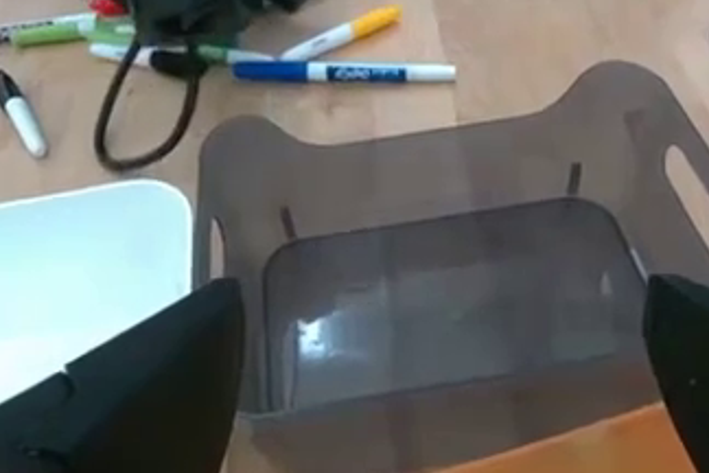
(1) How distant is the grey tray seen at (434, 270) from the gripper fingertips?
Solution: Around 9 inches
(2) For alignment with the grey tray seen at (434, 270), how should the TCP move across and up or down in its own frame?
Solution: 1 inch to the right; 4 inches down
